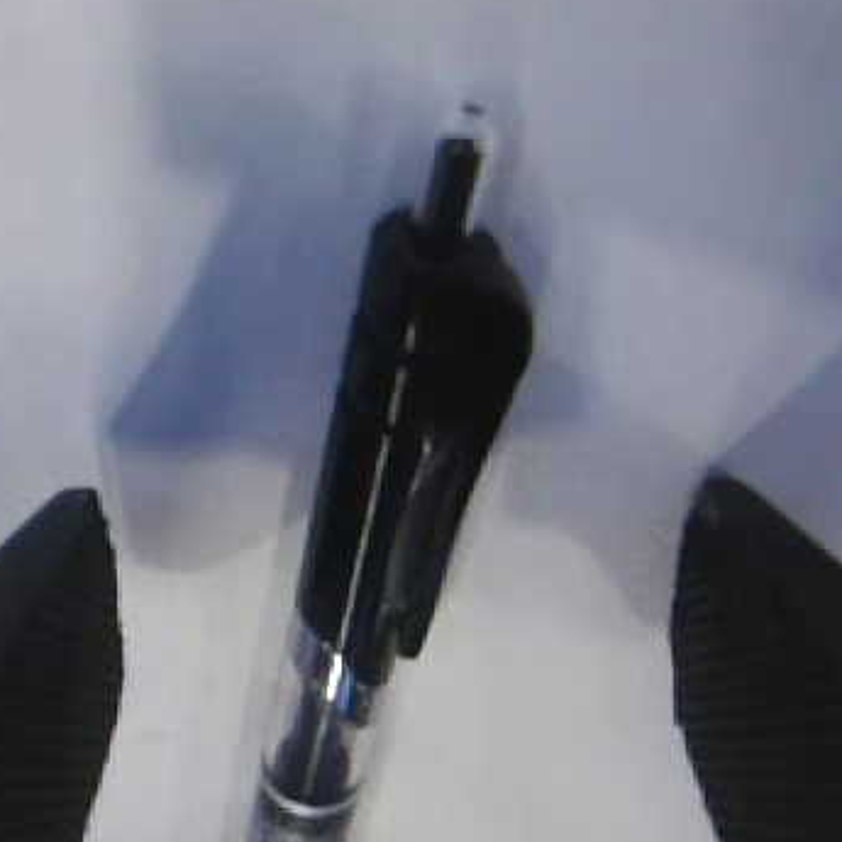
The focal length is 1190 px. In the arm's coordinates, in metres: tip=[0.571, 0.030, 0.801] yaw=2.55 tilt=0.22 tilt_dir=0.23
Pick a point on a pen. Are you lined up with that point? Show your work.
Pen: pixel (391, 506)
Where the gripper would land: (387, 519)
Gap right in the image ≈ 0.001 m
Gap up in the image ≈ 0.008 m
Image right, in the arm's axes = (cos(yaw), sin(yaw)) = (cos(2.55), sin(2.55)) = (-0.830, 0.558)
Image up, in the arm's axes = (-sin(yaw), cos(yaw)) = (-0.558, -0.830)
Move = gap right × image right + gap up × image up = 0.001 × (-0.830, 0.558) + 0.008 × (-0.558, -0.830) = (-0.005, -0.006) m
New position = tip + move = (0.571, 0.030) + (-0.005, -0.006) = (0.566, 0.024) m
Distance to move = √((-0.005)² + (-0.006)²) = 0.008 m
Lined up (within 0.02 m)? 0.008 < 0.02, so yes
